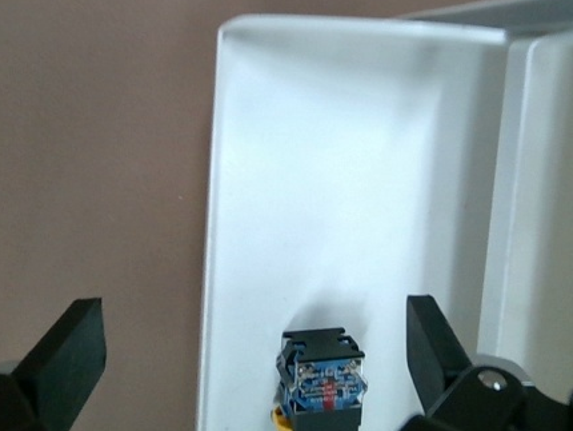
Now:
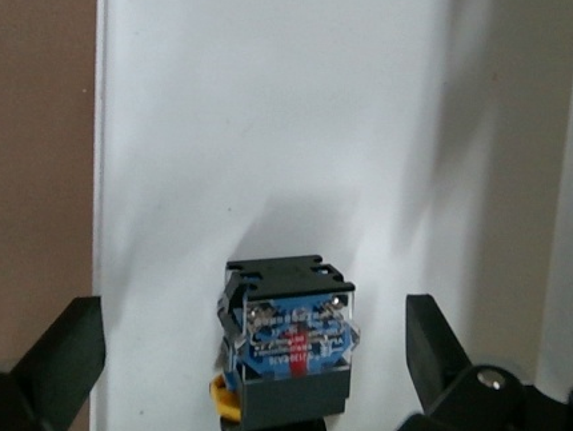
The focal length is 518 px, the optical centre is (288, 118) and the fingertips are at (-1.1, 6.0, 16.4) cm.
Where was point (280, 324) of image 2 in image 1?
[317, 377]
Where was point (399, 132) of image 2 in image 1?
[396, 249]
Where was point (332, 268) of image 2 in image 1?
[351, 339]
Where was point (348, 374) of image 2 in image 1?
[360, 410]
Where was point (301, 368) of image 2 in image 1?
[330, 405]
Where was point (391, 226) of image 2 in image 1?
[389, 311]
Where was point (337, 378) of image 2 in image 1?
[353, 412]
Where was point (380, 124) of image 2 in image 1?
[383, 244]
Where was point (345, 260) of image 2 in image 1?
[359, 335]
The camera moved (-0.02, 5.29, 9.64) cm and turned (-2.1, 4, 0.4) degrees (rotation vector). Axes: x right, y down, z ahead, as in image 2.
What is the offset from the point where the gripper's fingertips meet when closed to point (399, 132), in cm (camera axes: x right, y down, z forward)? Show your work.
Same point in image 1: (396, 249)
Lens distortion: small
Without the rotation = (396, 249) rotated by (2.1, -4, -0.4) degrees = (359, 227)
Disparity in y = 227 - 132 = 95 px
Pixels from centre = 227 - 118 = 109 px
Depth = (focal length * move down - pixels from centre * move ahead) / disparity = (518 * 5.29 - 109 * 9.64) / 95 = (2740.22 - 1050.76) / 95 = 1689.46 / 95 = 17.8 cm
Right of the camera = (x - centre x) * depth / focal length = (399 - 288) * 17.8 / 518 = 3.8 cm
Down from the camera = (y - centre y) * depth / focal length = (132 - 118) * 17.8 / 518 = 0.5 cm
From the fingertips = (right, down, depth) - fingertips = (3.8, 0.5, 17.8) - (-1.1, 6.0, 16.4) = (4.9, -5.5, 1.4) cm
Between the fingers? no
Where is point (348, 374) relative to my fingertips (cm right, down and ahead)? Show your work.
Same point in image 1: (360, 410)
Lens distortion: small
Without the rotation = (360, 410) rotated by (2.1, -4, -0.4) degrees = (324, 383)
Disparity in x = 324 - 348 = -24 px
Pixels from centre = 324 - 288 = 36 px
Depth = (focal length * move right - pixels from centre * move ahead) / disparity = (518 * (-0.02) - 36 * 9.64) / (-24) = (-10.36 - 347.04) / (-24) = -357.4 / (-24) = 14.9 cm
Right of the camera = (x - centre x) * depth / focal length = (348 - 288) * 14.9 / 518 = 1.7 cm
Down from the camera = (y - centre y) * depth / focal length = (374 - 118) * 14.9 / 518 = 7.4 cm
From the fingertips = (right, down, depth) - fingertips = (1.7, 7.4, 14.9) - (-1.1, 6.0, 16.4) = (2.8, 1.4, -1.5) cm
Between the fingers? maybe
